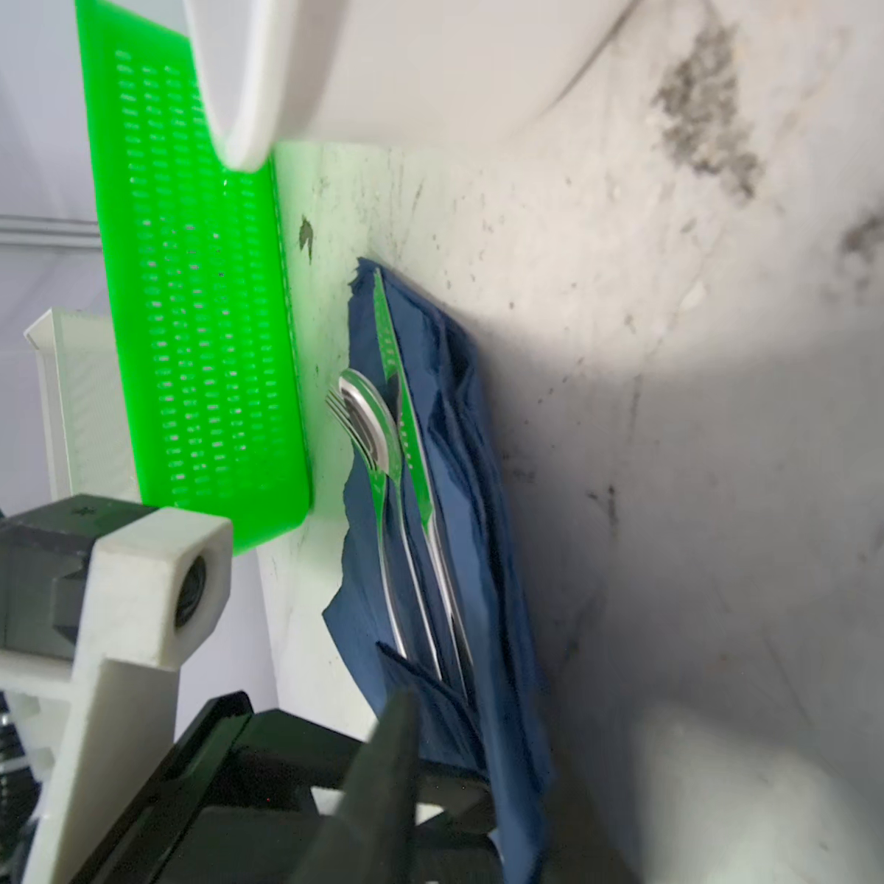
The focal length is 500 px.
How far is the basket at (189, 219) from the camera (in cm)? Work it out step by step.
Physical span ≈ 10.2 cm
Opposite edges: (107, 281), (283, 261)
Span in the image = √((283 - 107)² + (281 - 261)²) = 177 px
Depth = focal length · physical span / span in the image = 500 · 10.2 / 177 = 28.8 cm
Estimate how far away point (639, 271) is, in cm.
9.4
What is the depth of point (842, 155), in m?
0.065
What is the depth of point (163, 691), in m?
0.148
